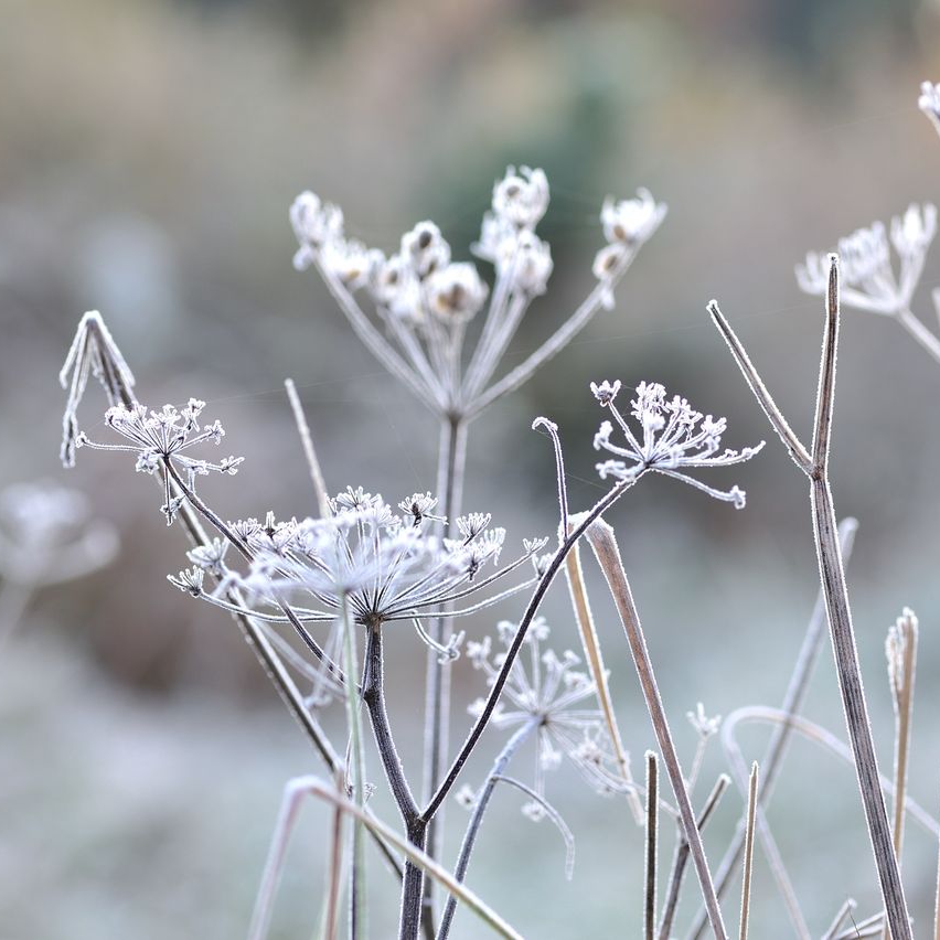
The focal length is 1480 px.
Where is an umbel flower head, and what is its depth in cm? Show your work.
Location: (364, 564)
Opposite edges: (172, 580), (543, 546)
Apparent size = √((543 − 172)² + (580 − 546)²) = 373 px
Actual size ≈ 6.0 cm
Distance from the camera = focal length × actual size / apparent size = 1480 × 6.0 / 373 = 23.8 cm
